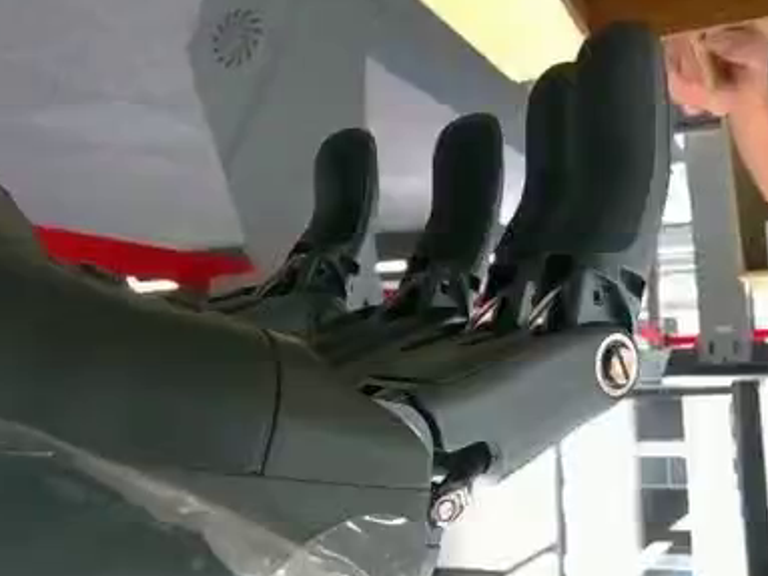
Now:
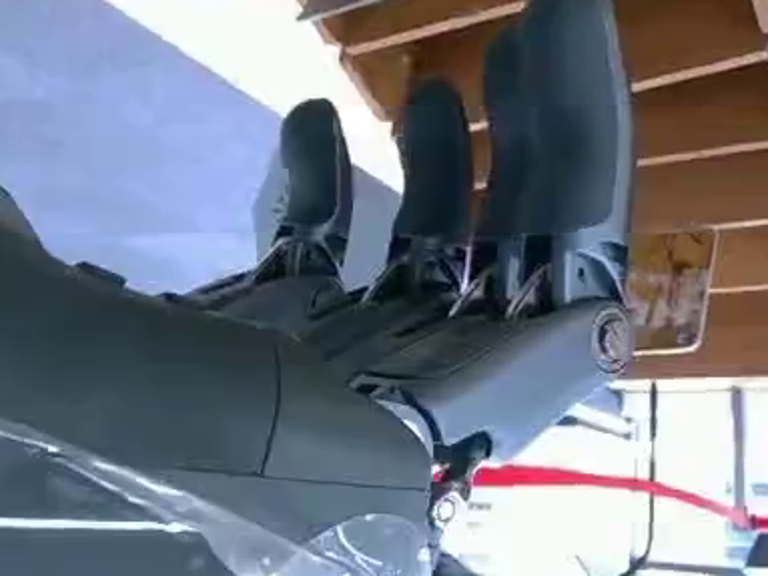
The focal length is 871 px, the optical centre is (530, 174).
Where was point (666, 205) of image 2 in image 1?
out of view
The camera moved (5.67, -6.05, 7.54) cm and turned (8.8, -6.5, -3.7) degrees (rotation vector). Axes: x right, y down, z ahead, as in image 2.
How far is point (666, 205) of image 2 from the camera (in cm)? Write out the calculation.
Same point in image 1: out of view, so can't triangulate
Depth by eye ≈ 22.6 cm
